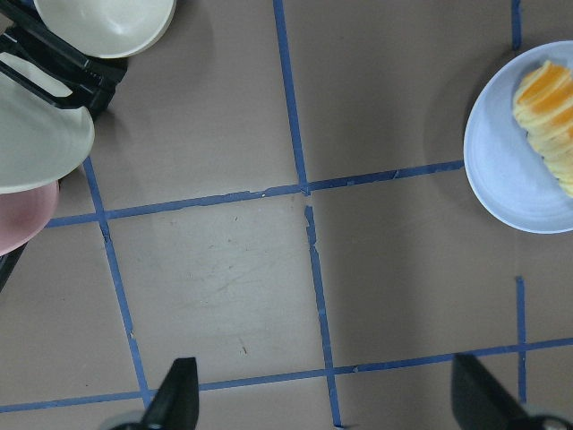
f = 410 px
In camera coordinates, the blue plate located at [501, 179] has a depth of 0.46 meters.
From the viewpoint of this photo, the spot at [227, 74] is 0.45 meters away.
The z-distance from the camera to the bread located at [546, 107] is 0.41 meters.
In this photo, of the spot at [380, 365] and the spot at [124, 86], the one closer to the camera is the spot at [124, 86].
